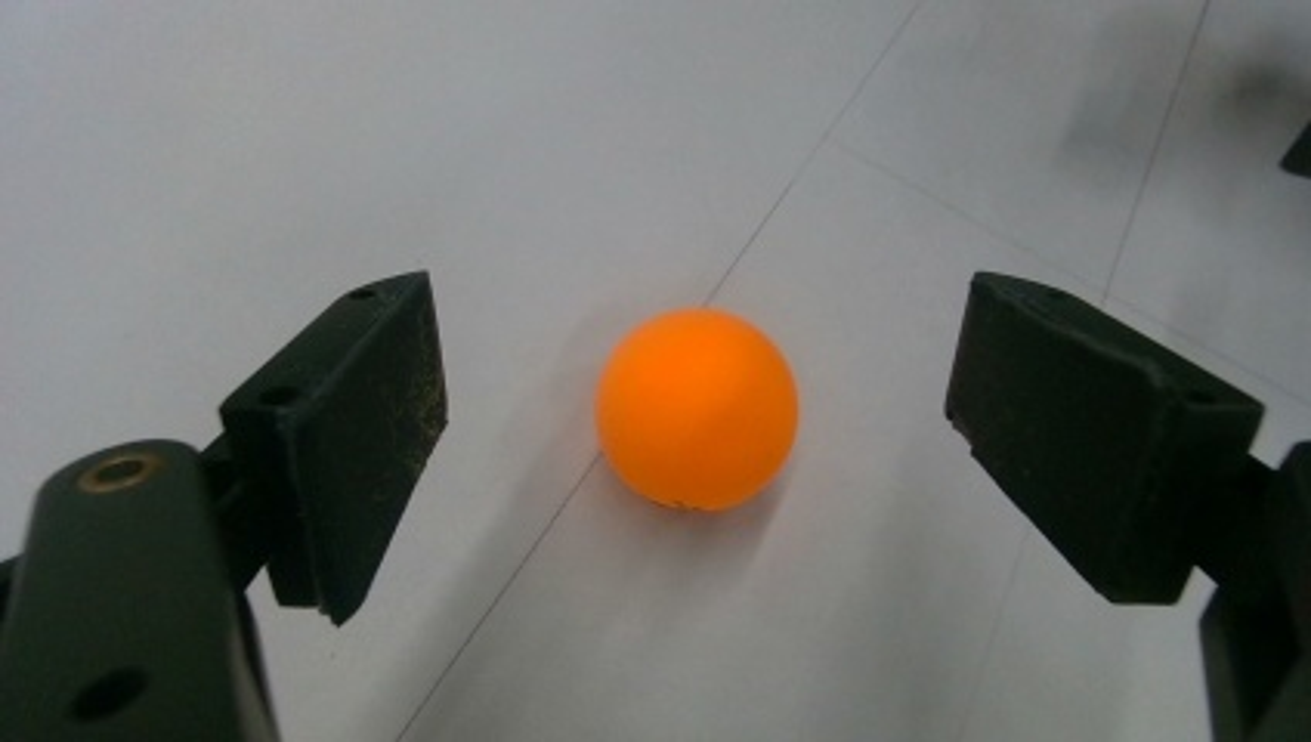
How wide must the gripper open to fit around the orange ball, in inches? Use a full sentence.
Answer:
The span of the orange ball from edge to edge is 1.5 inches.
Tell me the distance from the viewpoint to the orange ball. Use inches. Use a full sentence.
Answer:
The camera depth at the orange ball is 4.6 inches.
